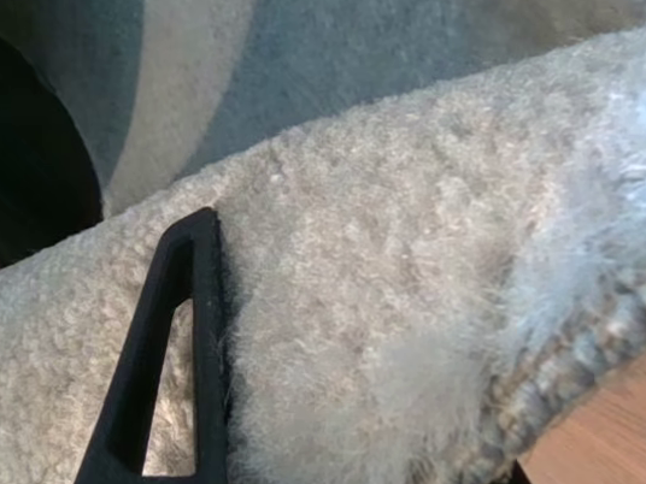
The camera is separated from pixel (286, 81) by 363 mm.
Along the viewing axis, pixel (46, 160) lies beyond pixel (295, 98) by 134 mm.
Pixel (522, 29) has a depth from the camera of 267 mm.
